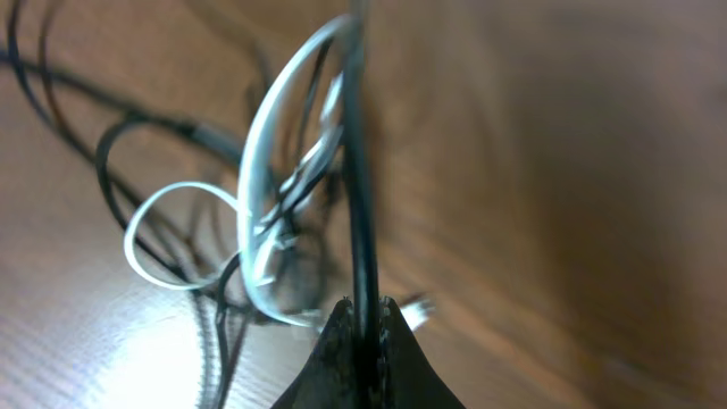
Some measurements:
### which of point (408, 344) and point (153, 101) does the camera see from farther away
point (153, 101)

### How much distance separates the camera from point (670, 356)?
256 mm

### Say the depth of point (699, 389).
255 mm

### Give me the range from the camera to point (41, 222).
238 mm

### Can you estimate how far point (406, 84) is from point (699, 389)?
295 mm

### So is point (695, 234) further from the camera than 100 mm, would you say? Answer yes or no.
yes

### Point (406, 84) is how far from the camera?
264 mm

